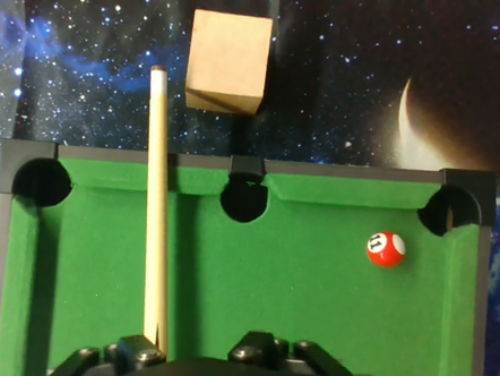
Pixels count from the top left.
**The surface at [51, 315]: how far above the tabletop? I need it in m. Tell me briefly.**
Its height is 0.053 m.

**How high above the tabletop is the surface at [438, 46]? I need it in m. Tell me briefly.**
It's 0.000 m up.

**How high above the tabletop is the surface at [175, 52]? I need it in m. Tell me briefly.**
Its height is 0.000 m.

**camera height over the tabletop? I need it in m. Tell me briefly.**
The camera is at 0.427 m.

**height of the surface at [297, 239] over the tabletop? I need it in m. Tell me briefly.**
Its height is 0.054 m.

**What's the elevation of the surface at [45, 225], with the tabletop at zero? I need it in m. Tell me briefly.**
It's 0.054 m up.

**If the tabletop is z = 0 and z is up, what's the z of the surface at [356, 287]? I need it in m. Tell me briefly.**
It's 0.054 m up.

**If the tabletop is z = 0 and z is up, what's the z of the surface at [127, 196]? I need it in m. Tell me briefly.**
It's 0.053 m up.

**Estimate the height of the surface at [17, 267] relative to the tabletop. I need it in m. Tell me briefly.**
Its height is 0.070 m.

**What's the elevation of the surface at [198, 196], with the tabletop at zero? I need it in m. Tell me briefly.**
It's 0.053 m up.

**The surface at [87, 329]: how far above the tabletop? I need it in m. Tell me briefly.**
It's 0.053 m up.

